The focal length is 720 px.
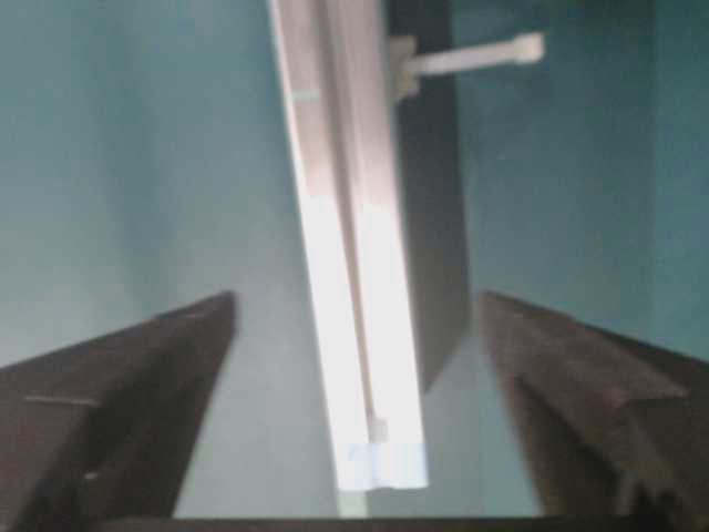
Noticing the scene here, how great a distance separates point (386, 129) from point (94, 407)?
0.14 m

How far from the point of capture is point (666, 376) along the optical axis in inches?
3.76

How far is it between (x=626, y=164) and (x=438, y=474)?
0.15m

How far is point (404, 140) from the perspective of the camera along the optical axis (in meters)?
0.26

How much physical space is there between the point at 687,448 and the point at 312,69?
0.500ft

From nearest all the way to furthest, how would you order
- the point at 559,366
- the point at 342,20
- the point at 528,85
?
the point at 559,366
the point at 342,20
the point at 528,85

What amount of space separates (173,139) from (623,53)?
159mm

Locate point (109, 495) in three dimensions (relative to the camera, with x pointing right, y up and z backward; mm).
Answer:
(-39, -36, -118)

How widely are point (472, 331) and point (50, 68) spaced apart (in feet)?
0.60

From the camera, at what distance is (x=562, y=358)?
4.18 inches

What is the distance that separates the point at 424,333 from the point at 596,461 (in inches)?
6.42

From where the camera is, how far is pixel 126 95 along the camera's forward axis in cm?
25.5

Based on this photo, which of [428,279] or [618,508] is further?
[428,279]

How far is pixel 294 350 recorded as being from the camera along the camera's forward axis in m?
0.29

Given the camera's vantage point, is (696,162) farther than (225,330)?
Yes

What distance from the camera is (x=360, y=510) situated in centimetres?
31.4

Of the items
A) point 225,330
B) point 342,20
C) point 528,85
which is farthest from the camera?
point 528,85

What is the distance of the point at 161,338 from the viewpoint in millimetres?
116

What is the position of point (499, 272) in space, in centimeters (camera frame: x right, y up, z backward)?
(5.6, 0.2, -27.1)

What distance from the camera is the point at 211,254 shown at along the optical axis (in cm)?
27.5

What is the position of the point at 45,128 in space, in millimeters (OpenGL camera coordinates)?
(-110, 54, -260)

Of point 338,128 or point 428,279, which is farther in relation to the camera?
point 428,279

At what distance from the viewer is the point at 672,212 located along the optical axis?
25.9 cm
